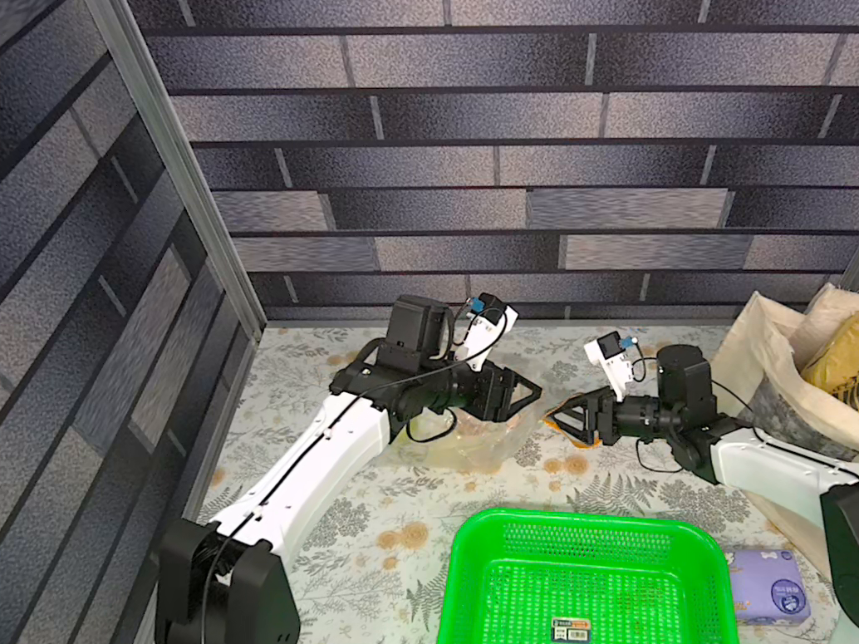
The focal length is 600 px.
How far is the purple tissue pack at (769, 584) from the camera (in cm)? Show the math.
Endpoints: (769, 549), (769, 620)
Real size ≈ 9.6 cm
Size in the image = 620 - 549 = 71 px
Depth = focal length · real size / size in the image = 600 · 9.6 / 71 = 81.1 cm
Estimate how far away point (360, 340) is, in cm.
121.6
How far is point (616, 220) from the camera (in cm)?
109.7
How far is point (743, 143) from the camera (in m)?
0.986
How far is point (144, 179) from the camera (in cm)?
91.1
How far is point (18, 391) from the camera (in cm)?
67.2
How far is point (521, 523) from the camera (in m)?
0.863
